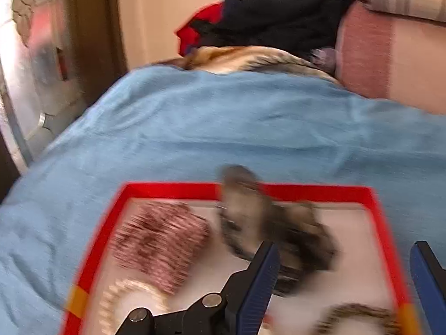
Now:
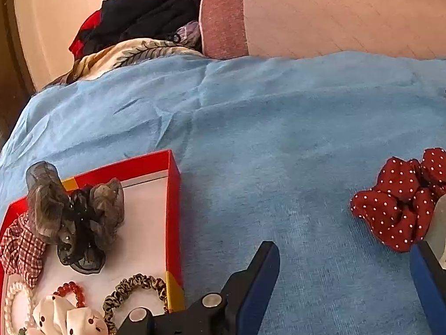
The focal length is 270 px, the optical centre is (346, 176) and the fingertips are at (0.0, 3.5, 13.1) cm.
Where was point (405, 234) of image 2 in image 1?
out of view
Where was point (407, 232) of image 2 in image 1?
out of view
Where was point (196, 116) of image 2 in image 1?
[374, 156]
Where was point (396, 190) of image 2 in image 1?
out of view
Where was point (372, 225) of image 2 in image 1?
out of view
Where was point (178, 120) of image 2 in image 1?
[357, 155]
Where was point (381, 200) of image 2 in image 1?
out of view
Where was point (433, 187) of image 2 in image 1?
out of view
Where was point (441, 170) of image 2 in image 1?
out of view
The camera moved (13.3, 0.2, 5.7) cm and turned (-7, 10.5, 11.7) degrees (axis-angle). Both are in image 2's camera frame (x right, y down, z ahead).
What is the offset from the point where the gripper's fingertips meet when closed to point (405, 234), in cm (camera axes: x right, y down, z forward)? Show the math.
Same point in image 1: out of view, so can't triangulate
Estimated depth ≈ 17.0 cm
Right of the camera ≈ 3.9 cm
Down from the camera ≈ 3.8 cm
Offset = (right, down, depth) - fingertips = (3.9, 3.8, 17.0) - (0.0, 3.5, 13.1) = (3.9, 0.3, 3.9) cm
Between the fingers? no
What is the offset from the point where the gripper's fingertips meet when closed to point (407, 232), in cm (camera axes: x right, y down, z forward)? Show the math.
Same point in image 1: out of view, so can't triangulate
Estimated depth ≈ 17.0 cm
Right of the camera ≈ 4.0 cm
Down from the camera ≈ 3.6 cm
Offset = (right, down, depth) - fingertips = (4.0, 3.6, 17.0) - (0.0, 3.5, 13.1) = (4.0, 0.1, 3.9) cm
Between the fingers? no
